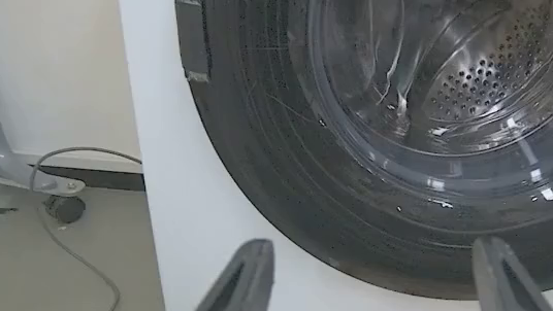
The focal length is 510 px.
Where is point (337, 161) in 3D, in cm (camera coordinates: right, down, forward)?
(5.6, 0.5, 47.0)

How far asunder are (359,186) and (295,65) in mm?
122

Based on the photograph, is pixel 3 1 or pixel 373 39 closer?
pixel 373 39

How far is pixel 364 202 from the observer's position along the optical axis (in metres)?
0.467

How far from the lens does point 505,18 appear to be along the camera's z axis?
0.446 metres

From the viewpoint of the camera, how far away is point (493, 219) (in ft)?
1.504

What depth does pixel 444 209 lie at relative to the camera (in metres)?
0.475

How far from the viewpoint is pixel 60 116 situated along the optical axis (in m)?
1.121

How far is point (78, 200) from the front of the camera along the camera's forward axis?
1063mm

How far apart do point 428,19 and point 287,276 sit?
0.968ft

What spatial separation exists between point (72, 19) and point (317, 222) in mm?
749

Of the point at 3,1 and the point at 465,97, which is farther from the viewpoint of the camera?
the point at 3,1

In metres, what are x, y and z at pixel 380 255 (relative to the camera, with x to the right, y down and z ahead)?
(0.098, 0.097, 0.474)

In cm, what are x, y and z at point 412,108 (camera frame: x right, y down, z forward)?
(13.2, -4.7, 49.2)

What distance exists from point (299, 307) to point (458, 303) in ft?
0.585

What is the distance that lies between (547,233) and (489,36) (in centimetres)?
19.4

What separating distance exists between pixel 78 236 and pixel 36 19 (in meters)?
0.400

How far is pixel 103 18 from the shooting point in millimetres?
1020

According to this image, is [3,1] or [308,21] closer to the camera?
[308,21]

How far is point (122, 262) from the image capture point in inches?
36.57

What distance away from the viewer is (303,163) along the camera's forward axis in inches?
18.01
